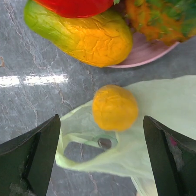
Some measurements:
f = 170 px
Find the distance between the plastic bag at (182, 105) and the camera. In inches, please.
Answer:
Approximately 10.2 in.
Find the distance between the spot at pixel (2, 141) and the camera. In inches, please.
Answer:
Approximately 10.5 in.
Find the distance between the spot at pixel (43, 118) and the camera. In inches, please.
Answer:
Approximately 10.2 in.
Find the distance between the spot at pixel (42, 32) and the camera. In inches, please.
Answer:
Approximately 6.2 in.
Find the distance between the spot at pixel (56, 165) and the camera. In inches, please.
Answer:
Approximately 11.2 in.
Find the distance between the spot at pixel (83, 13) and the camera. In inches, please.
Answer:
Approximately 4.7 in.
